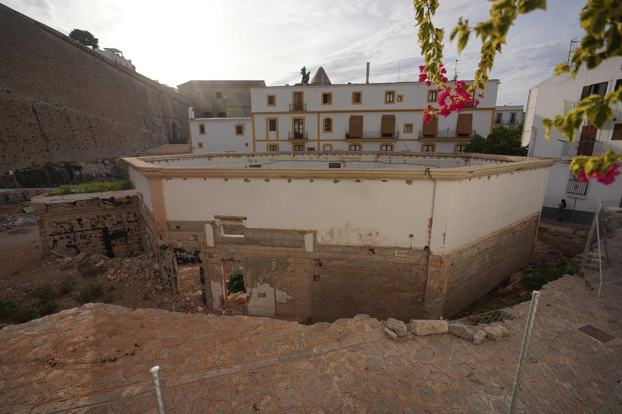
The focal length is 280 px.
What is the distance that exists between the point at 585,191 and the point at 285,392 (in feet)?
73.4

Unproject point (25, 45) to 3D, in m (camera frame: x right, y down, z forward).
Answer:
(-24.38, -13.76, 23.67)

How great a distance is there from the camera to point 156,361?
474 centimetres

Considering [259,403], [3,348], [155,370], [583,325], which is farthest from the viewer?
[583,325]

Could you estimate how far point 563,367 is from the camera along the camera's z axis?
16.3ft

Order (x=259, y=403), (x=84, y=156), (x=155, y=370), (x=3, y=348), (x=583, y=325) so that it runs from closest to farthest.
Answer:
(x=155, y=370) < (x=259, y=403) < (x=3, y=348) < (x=583, y=325) < (x=84, y=156)

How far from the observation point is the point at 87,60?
1184 inches

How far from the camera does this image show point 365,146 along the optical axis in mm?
27906

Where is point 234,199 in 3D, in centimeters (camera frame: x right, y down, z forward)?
(-229, -23, 831)

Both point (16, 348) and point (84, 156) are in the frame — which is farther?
point (84, 156)

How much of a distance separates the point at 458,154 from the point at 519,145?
9.38m

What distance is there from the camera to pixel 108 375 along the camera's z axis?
4.46 m

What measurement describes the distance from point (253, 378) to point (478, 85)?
17.5 ft

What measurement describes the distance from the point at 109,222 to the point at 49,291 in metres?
3.81

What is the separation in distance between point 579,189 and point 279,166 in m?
19.4

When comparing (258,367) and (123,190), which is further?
(123,190)

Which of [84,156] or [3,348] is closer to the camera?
[3,348]

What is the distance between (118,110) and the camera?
33500 millimetres

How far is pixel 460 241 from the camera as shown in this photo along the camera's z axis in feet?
26.6

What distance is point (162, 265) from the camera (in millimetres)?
9461

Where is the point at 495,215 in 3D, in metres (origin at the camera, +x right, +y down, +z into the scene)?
(6.23, 0.29, 9.38)

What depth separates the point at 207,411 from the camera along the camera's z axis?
3936 millimetres

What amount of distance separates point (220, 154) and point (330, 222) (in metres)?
11.8
